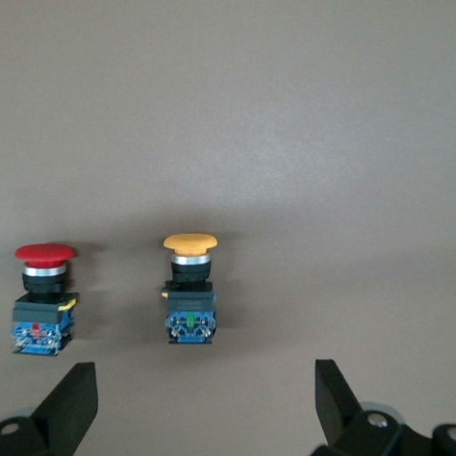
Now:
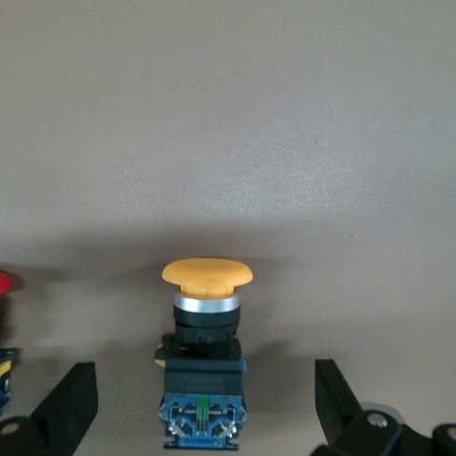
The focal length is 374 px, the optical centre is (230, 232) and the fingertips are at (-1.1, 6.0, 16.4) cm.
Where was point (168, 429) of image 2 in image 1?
[171, 333]
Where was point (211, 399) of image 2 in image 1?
[194, 314]
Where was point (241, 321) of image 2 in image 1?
[213, 271]
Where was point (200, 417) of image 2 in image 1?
[189, 325]
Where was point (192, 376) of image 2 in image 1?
[183, 301]
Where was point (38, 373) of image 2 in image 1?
[90, 308]
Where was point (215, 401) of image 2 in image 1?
[197, 315]
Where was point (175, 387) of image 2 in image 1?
[174, 308]
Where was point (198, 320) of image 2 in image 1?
[185, 269]
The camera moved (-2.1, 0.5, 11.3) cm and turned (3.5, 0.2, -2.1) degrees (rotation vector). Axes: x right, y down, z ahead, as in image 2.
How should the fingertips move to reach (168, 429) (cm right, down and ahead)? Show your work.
Match in image 1: (171, 333)
Lens distortion: small
With the camera's turn undone = (171, 333) rotated by (-3.5, -0.2, 2.1) degrees = (164, 356)
Disparity in y = 356 - 429 = -73 px
Pixels from centre = 356 - 232 = 124 px
Depth = (focal length * move down - pixels from centre * move ahead) / disparity = (374 * 0.5 - 124 * 11.3) / (-73) = (187 - 1401.2) / (-73) = -1214.2 / (-73) = 16.6 cm
Right of the camera ≈ -2.8 cm
Down from the camera ≈ 8.9 cm
Offset = (right, down, depth) - fingertips = (-2.8, 8.9, 16.6) - (-1.1, 6.0, 16.4) = (-1.7, 2.9, 0.2) cm
Is that point where the fingertips would close? no
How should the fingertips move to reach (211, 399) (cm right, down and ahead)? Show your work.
Match in image 1: (194, 314)
Lens distortion: small
With the camera's turn undone = (194, 314) rotated by (-3.5, -0.2, 2.1) degrees = (189, 337)
Disparity in y = 337 - 399 = -62 px
Pixels from centre = 337 - 232 = 105 px
Depth = (focal length * move down - pixels from centre * move ahead) / disparity = (374 * 0.5 - 105 * 11.3) / (-62) = (187 - 1186.5) / (-62) = -999.5 / (-62) = 16.1 cm
Right of the camera = (x - centre x) * depth / focal length = (211 - 230) * 16.1 / 374 = -0.8 cm
Down from the camera = (y - centre y) * depth / focal length = (399 - 232) * 16.1 / 374 = 7.2 cm
Offset = (right, down, depth) - fingertips = (-0.8, 7.2, 16.1) - (-1.1, 6.0, 16.4) = (0.3, 1.2, -0.3) cm
Is that point where the fingertips would close? maybe
